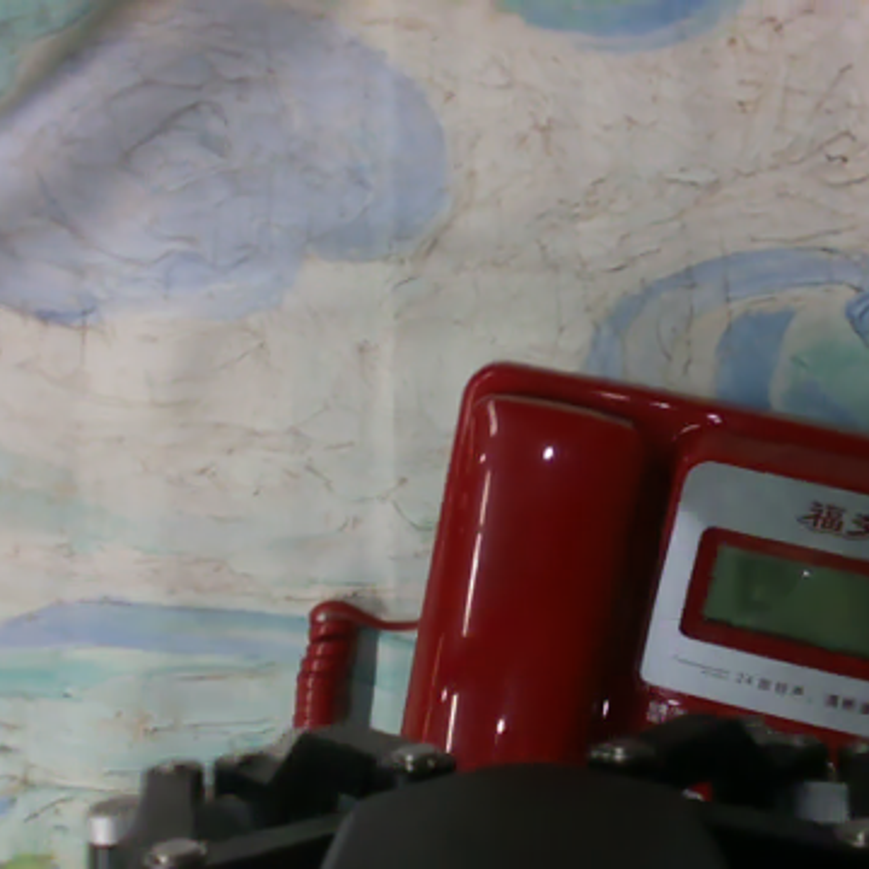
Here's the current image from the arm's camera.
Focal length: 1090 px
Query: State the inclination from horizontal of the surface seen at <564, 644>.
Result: 6°
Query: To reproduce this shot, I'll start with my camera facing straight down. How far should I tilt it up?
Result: 10°
